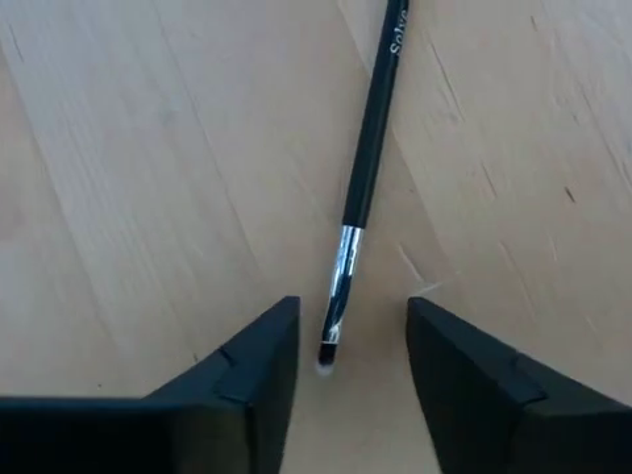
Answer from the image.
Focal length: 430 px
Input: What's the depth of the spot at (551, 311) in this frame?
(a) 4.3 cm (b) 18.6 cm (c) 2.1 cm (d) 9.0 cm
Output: d
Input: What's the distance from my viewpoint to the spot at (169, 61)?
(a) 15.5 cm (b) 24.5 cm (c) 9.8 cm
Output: c
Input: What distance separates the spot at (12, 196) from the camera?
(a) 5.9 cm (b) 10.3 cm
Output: b
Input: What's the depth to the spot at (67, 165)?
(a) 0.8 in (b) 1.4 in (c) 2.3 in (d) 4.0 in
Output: d
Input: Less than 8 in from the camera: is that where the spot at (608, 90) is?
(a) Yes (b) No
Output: a
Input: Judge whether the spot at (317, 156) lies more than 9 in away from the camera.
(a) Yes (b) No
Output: b
